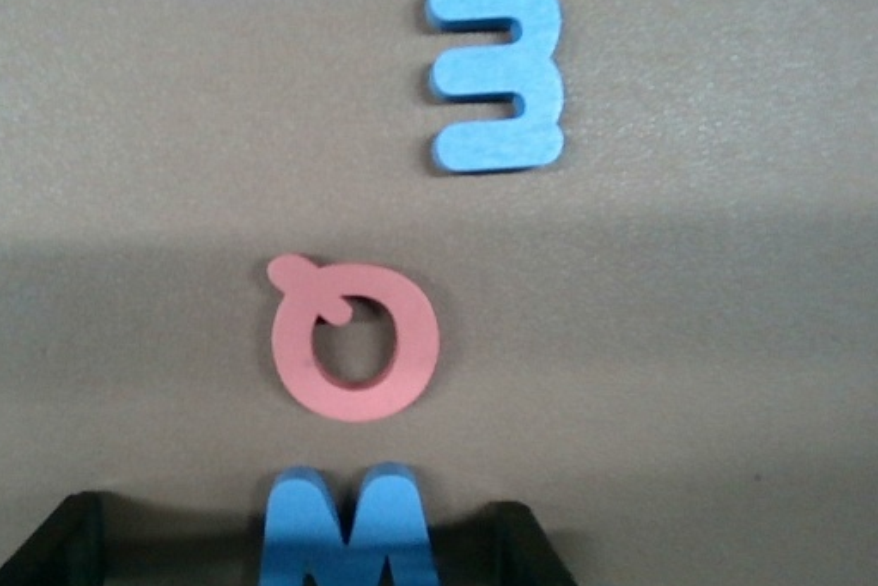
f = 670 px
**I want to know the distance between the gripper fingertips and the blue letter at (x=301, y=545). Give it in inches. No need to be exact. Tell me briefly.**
It measures 1 inch.

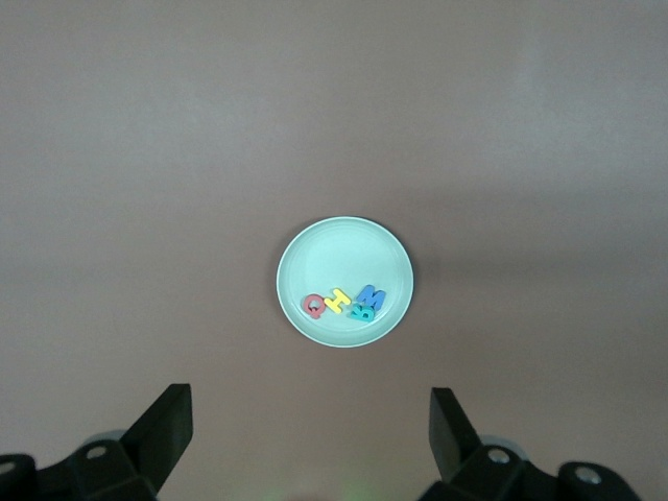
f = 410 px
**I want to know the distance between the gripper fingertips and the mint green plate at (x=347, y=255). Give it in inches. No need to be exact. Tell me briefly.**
It measures 18 inches.

